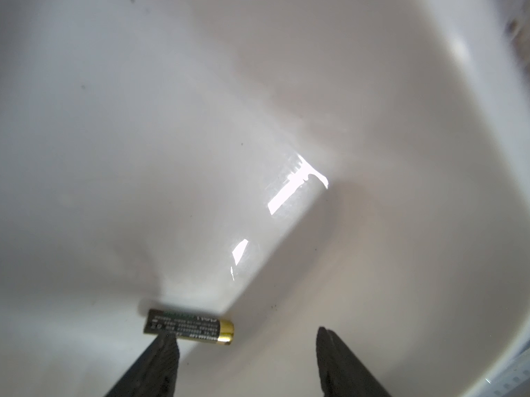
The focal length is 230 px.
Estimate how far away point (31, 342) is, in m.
0.110
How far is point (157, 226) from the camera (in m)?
0.096
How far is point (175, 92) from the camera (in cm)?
7.8
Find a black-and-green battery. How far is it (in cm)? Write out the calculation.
Location: (190, 327)
Endpoints: (147, 320), (233, 333)
Apparent span = √((233 - 147)² + (333 - 320)²) = 87 px
Physical span ≈ 4.6 cm
Distance = focal length · physical span / apparent span = 230 · 4.6 / 87 = 12.2 cm
